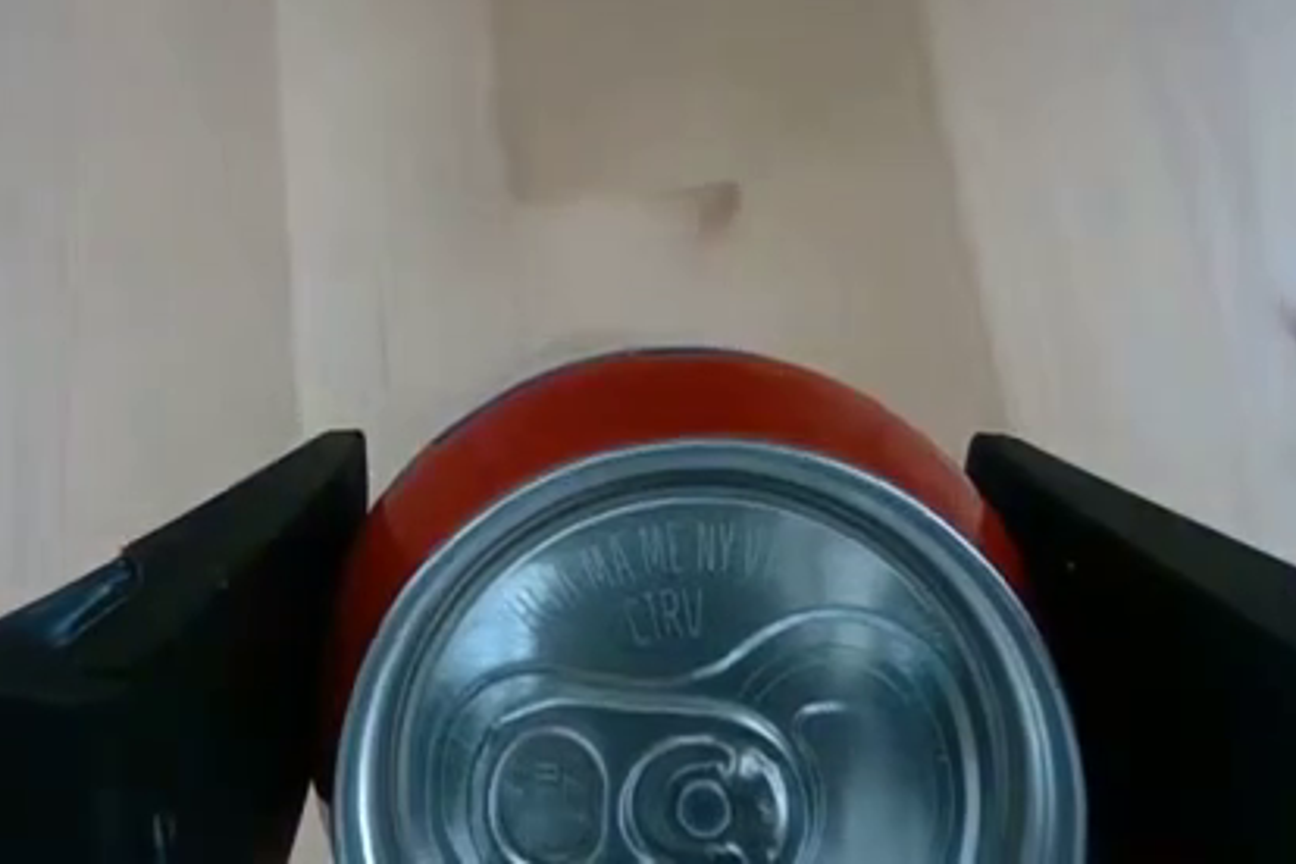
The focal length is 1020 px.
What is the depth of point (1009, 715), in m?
0.077
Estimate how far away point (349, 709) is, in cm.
7.7
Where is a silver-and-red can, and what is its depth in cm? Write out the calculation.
Position in the image: (693, 658)
Edge pixels: (342, 607), (1025, 607)
Apparent span = 1025 - 342 = 683 px
Real span: about 5.4 cm
Distance from the camera = focal length * real span / apparent span = 1020 * 5.4 / 683 = 8.1 cm
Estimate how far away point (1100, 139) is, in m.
0.221
